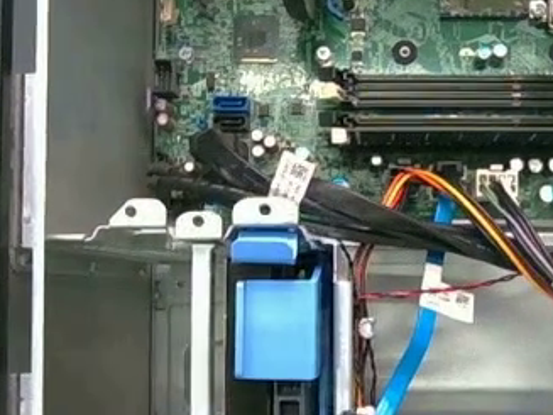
[request] distance from point 274,82 to point 19,378, in mm? Reply in plain English.
[reply] distance from point 274,82 to point 19,378 is roughly 198 millimetres
[request] Taking 80 millimetres as the threshold, is point 19,378 beyond it from the camera?
[reply] yep
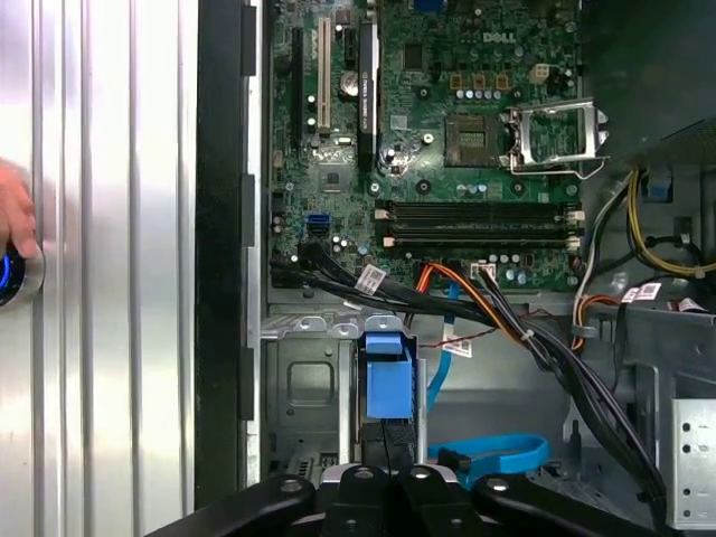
[request] distance from point 365,121 to point 104,90, in mm? Reply in plain English.
[reply] distance from point 365,121 to point 104,90 is roughly 235 millimetres
[request] Taking 510 millimetres as the threshold, is point 483,310 beyond it from the camera?
[reply] nope
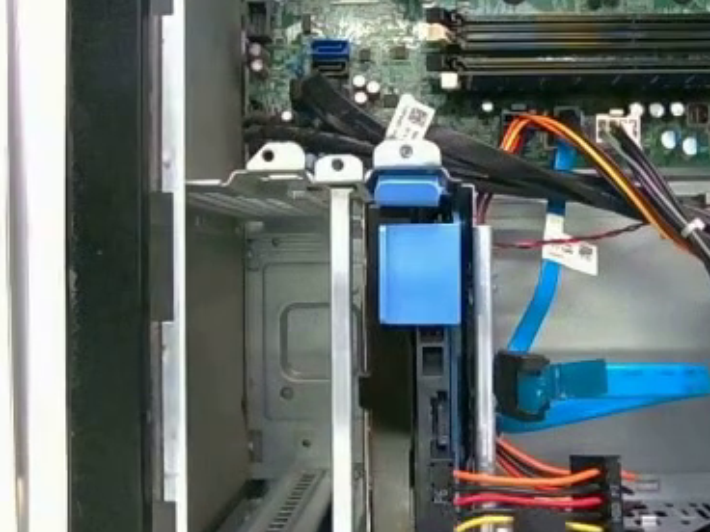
[request] distance from point 101,365 to point 20,386, in mm? Reply in plain English.
[reply] distance from point 101,365 to point 20,386 is roughly 215 millimetres
[request] Taking 700 millimetres as the threshold, is point 242,432 beyond it from the camera?
[reply] nope
